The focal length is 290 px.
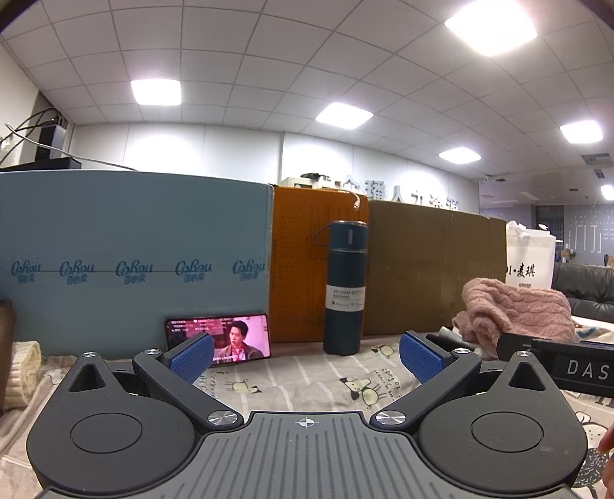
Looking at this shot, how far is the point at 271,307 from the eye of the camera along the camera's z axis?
0.495 m

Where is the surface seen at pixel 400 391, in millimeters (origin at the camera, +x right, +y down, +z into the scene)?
(105, 146, 296)

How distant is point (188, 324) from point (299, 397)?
0.645 feet

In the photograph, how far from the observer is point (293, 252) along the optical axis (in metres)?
0.497

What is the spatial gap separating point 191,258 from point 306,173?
11.779ft

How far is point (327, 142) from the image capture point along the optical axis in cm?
396.7

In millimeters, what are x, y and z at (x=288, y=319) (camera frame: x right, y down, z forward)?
(-39, 97, 502)

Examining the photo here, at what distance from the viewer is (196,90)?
249.4 centimetres

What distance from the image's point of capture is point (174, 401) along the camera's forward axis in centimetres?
6.5

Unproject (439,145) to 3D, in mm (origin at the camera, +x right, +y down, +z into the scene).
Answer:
(1927, -1782, 3636)

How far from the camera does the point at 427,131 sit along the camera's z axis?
3264 mm

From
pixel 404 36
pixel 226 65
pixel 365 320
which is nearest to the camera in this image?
pixel 365 320

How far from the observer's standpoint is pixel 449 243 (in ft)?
1.895

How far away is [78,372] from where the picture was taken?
66 millimetres

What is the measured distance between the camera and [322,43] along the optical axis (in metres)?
1.794

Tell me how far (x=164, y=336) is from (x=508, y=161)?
16.416 ft

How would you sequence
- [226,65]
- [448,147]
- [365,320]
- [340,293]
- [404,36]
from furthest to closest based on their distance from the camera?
[448,147], [226,65], [404,36], [365,320], [340,293]

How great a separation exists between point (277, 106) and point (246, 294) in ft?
10.638

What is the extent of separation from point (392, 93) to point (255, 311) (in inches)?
115.72

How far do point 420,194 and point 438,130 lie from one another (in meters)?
1.485

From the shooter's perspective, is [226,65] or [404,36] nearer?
[404,36]

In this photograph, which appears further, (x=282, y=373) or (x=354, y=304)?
(x=354, y=304)

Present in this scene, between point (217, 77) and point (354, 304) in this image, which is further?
point (217, 77)
